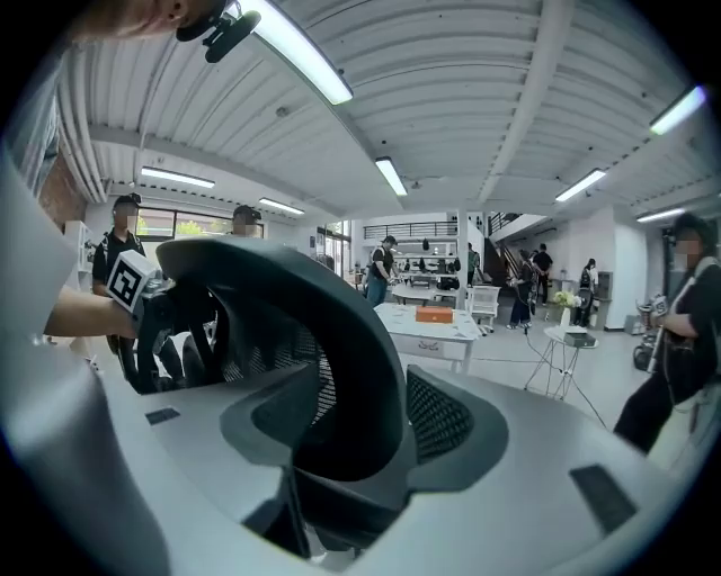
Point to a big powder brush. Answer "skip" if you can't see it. skip
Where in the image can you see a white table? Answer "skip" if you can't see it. (x=434, y=327)
